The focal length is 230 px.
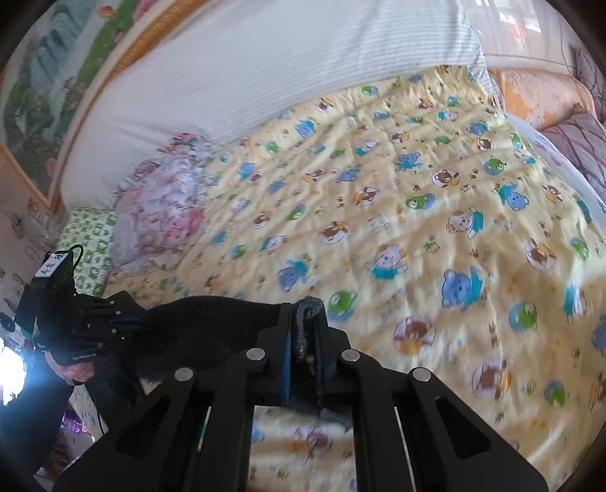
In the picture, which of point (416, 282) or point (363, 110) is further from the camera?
point (363, 110)

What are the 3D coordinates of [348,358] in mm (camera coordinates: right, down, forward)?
(16, 37, 73)

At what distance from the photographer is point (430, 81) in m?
0.26

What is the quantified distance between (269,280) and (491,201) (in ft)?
0.76

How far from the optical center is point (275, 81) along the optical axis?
1.203ft

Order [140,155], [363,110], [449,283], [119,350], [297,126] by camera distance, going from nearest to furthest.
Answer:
[449,283] < [119,350] < [363,110] < [297,126] < [140,155]

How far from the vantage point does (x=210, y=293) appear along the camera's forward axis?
0.28 m

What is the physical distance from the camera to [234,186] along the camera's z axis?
406mm

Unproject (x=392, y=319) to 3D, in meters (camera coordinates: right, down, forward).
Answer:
(0.068, 0.052, 0.158)

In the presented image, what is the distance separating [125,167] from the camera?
0.49 metres

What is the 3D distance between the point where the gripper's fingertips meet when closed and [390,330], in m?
0.07

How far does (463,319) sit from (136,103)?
68.8 cm

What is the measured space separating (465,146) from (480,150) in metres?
0.02

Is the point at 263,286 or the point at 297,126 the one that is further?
the point at 297,126

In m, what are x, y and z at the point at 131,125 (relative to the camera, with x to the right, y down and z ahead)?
(-0.422, -0.308, 0.402)

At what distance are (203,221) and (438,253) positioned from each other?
0.36 m

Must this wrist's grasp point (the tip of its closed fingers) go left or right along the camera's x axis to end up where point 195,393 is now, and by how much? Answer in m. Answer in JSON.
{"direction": "left", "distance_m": 0.032}

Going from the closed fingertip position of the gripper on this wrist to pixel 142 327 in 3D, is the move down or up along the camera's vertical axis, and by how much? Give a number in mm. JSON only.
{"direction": "down", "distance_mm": 54}

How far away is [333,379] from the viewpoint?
6.8 centimetres

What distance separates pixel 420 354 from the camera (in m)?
0.13

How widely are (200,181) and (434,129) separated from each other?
17.12 inches

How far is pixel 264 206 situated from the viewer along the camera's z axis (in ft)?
1.04

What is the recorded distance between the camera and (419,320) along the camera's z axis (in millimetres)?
147

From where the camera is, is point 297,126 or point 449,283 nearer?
point 449,283

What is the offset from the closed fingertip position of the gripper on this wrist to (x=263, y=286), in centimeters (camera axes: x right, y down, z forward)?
(-4.0, 0.1, 11.0)

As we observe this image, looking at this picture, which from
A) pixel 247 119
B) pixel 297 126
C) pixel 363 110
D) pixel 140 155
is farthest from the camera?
pixel 140 155

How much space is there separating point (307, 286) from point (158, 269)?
35.4cm
